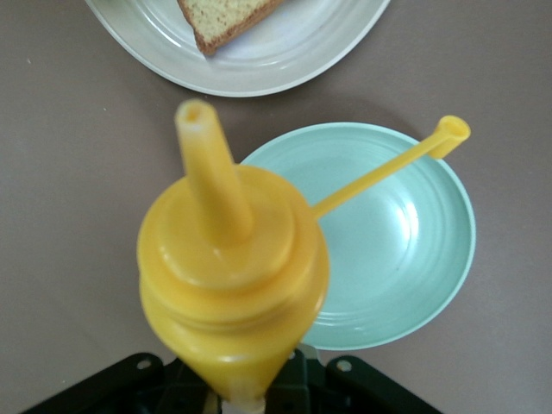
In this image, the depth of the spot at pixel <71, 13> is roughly 8.8 inches.
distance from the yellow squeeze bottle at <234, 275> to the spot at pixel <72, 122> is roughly 9.7 inches
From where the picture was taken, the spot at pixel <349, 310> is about 11.8 inches away.
